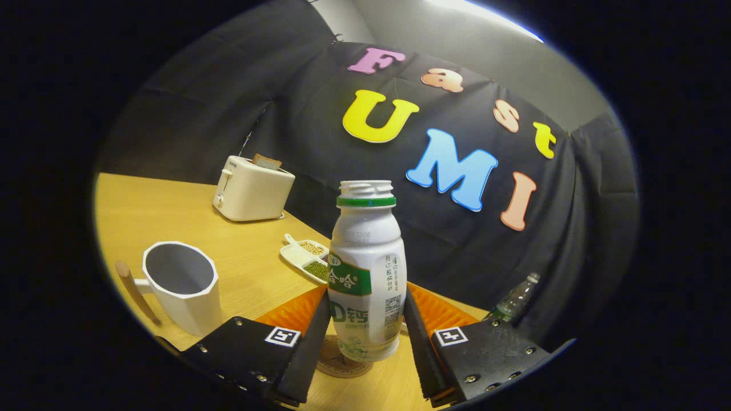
### If I drew a straight line from the spot at pixel 461,260 to the white toaster at pixel 252,191, how long would it be? Measure in inches. Reply in plain English. Write 'unknown' for anything that's not in the picture.
Measured in 3D, the distance from the spot at pixel 461,260 to the white toaster at pixel 252,191 is 32.5 in.

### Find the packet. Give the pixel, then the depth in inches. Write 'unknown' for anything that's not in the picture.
unknown

### Work out how far the wooden table at pixel 252,268 is from the spot at pixel 408,81. Measure in inches. Reply in plain English. Write 'unknown' for anything that's not in the picture.
Going straight from the wooden table at pixel 252,268 to the spot at pixel 408,81 covers 46.4 in.

### Is the spot at pixel 305,109 nearer the camera than the white plastic juice bottle, or is it the reverse? Reply in plain English. Write 'unknown' for anything that's not in the picture.
In the comparison between the spot at pixel 305,109 and the white plastic juice bottle, the closer to the camera is the white plastic juice bottle.

